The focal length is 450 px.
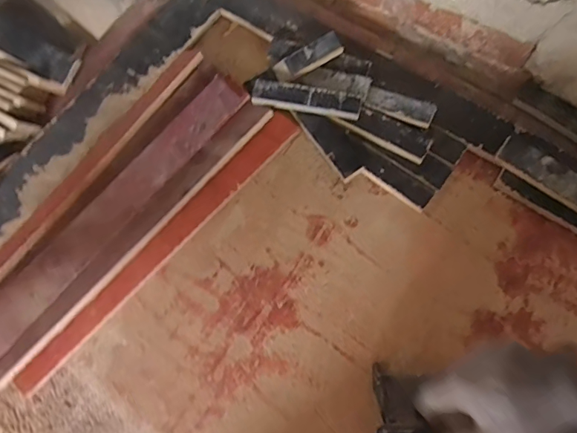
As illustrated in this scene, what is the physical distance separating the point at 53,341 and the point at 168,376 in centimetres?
15.4

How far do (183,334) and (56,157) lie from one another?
32.0cm

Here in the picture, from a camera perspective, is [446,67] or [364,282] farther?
[446,67]

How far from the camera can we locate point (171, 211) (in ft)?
2.040

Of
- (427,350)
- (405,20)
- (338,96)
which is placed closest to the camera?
(427,350)

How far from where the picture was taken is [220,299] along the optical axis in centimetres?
60.1

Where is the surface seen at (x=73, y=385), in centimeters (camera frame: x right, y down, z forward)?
(-27.3, 21.5, 56.8)

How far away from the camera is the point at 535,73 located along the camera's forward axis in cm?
69.7

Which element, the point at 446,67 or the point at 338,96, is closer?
the point at 338,96

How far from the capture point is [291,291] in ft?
1.993

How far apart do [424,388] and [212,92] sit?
1.562ft

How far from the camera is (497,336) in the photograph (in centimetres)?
59.2

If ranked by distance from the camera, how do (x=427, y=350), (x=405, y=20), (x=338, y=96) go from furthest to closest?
(x=405, y=20) > (x=338, y=96) > (x=427, y=350)

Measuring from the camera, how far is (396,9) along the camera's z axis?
28.85 inches

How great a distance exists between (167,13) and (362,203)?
457 mm

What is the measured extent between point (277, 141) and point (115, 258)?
0.283 metres

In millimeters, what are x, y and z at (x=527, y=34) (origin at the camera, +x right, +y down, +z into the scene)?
(346, -263, 648)

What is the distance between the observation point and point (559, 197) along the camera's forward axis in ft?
2.007

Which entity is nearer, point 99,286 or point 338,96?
point 99,286

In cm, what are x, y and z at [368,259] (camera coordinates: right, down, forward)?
(11.2, 6.0, 62.4)

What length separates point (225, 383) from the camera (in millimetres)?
565

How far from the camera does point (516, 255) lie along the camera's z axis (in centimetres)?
63.2

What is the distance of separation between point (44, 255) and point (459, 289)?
54.6 cm
